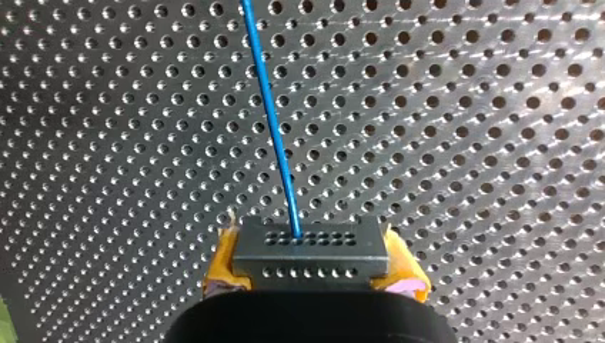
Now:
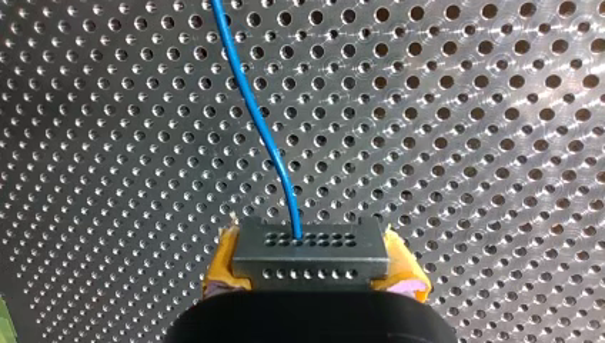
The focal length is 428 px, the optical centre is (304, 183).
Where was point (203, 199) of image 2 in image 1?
[200, 209]
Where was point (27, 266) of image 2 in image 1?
[29, 272]
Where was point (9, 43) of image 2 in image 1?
[13, 58]
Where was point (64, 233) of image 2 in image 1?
[66, 240]
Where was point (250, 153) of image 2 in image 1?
[246, 166]
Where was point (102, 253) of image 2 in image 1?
[102, 260]
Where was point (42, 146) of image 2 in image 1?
[44, 156]
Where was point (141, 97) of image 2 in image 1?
[142, 112]
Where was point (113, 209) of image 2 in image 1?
[113, 218]
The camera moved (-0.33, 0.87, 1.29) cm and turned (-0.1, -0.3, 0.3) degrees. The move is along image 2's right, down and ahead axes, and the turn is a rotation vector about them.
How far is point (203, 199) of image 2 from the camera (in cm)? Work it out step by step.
Same point in image 1: (200, 209)
Lens distortion: small
With the camera's turn undone = (200, 209) rotated by (0.1, 0.3, -0.3) degrees = (203, 209)
Disparity in y = 209 − 199 = 10 px
Pixels from centre = 209 − 183 = 26 px
Depth = (focal length × move down − pixels from centre × move ahead) / disparity = (428 × 0.87 − 26 × 1.29) / 10 = (372.36 − 33.54) / 10 = 338.82 / 10 = 33.9 cm
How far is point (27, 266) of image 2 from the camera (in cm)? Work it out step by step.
Same point in image 1: (29, 272)
Lens distortion: small
With the camera's turn undone = (29, 272) rotated by (0.1, 0.3, -0.3) degrees = (33, 272)
Disparity in x = 33 − 27 = 6 px, too small to triangulate
Depth ≈ 42.2 cm
